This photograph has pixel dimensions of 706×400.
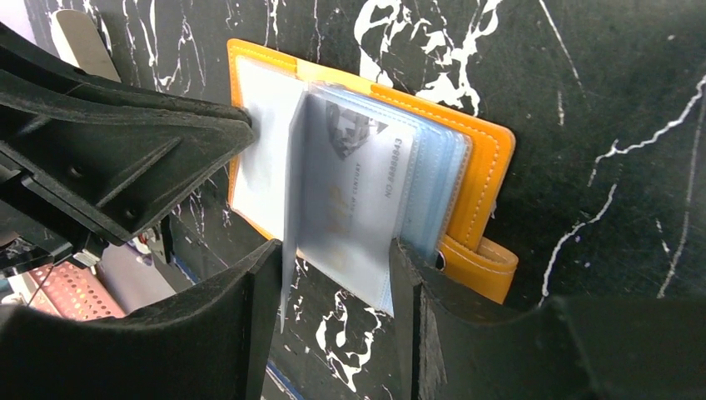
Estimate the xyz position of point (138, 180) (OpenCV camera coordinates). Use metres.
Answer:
(-0.105, -0.011, 0.176)

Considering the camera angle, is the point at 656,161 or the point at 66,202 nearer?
the point at 656,161

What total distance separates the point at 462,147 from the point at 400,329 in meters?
0.06

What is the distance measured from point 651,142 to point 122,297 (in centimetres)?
78.9

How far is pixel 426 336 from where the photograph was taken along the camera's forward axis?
0.249 ft

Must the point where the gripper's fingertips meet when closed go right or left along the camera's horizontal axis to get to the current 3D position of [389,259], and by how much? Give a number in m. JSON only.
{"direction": "right", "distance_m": 0.023}

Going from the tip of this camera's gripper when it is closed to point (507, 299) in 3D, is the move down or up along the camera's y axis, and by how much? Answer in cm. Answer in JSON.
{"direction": "down", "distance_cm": 1.8}

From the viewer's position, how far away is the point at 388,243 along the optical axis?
0.15m

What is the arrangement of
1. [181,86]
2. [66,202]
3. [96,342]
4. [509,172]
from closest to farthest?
[96,342] < [509,172] < [66,202] < [181,86]

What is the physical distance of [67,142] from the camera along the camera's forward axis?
15.4 centimetres

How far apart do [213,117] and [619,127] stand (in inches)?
6.50

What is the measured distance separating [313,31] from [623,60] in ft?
0.37

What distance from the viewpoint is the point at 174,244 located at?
0.38m

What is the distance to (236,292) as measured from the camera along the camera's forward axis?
0.290 ft

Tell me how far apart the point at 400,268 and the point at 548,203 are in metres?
0.05

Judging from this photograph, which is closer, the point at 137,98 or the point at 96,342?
the point at 96,342

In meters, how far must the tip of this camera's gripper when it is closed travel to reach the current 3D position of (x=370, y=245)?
0.02

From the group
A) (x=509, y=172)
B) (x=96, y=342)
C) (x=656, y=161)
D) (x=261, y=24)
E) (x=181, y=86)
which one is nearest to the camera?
(x=96, y=342)

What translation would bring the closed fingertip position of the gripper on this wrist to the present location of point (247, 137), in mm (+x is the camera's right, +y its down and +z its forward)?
(-47, -52, 38)

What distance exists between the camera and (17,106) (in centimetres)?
13.3

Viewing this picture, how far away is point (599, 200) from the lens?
104mm

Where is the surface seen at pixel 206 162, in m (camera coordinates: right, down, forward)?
(-0.076, -0.021, 0.185)

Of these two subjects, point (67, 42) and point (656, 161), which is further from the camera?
point (67, 42)

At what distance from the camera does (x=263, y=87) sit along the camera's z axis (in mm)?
180

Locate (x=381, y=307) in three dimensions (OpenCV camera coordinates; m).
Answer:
(0.013, 0.047, 0.163)

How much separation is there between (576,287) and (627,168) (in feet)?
0.14

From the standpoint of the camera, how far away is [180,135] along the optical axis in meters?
0.17
